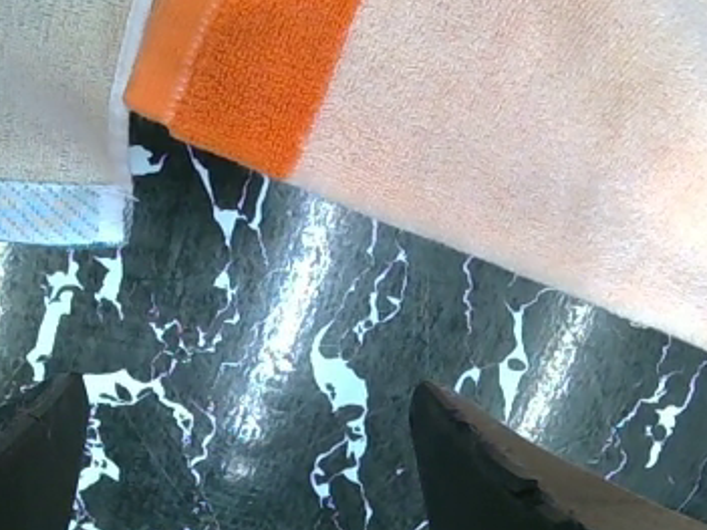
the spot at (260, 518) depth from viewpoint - 28.6cm
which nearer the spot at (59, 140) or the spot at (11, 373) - The spot at (59, 140)
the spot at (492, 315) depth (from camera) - 28.1cm
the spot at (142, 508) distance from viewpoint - 27.5cm
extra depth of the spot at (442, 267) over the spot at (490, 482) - 16.9cm
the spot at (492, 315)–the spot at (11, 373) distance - 16.6cm
